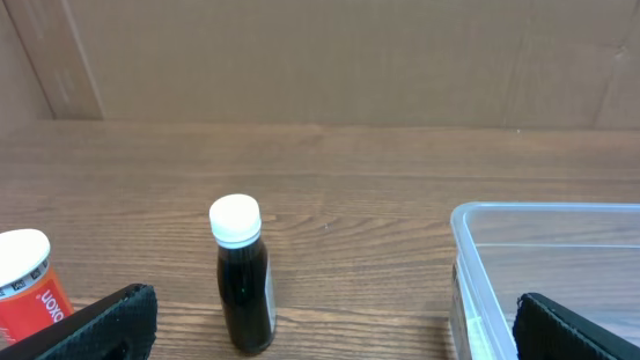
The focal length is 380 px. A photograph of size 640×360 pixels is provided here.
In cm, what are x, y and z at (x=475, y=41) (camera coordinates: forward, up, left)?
(52.6, 20.0, -22.3)

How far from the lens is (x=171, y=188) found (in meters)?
0.46

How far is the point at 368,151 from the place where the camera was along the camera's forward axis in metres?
0.53

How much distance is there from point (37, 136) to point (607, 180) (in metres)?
0.82

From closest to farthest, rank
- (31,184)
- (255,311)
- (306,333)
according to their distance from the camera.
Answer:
(255,311), (306,333), (31,184)

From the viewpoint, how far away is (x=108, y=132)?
2.012 ft

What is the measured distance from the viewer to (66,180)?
1.594ft

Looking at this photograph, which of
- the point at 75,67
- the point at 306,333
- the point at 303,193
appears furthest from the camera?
the point at 75,67

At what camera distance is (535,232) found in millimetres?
250

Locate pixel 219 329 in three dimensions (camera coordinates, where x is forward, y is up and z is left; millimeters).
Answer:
(287, -112, 75)

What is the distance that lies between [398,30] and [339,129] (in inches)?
6.72

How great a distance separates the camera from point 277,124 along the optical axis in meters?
0.62

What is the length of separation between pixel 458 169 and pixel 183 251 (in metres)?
0.34

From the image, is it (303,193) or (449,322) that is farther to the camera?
(303,193)

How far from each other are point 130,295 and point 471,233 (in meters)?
0.22

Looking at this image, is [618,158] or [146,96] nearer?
[618,158]

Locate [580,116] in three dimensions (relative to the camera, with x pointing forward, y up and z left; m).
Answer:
(0.570, 0.100, -0.411)

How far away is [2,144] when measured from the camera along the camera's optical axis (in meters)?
0.58

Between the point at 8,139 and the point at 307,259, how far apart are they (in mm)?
550

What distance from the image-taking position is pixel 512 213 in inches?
9.57

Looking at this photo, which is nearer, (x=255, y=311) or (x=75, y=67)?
(x=255, y=311)

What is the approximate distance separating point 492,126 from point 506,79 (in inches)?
3.05

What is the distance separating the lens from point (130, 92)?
0.61 meters
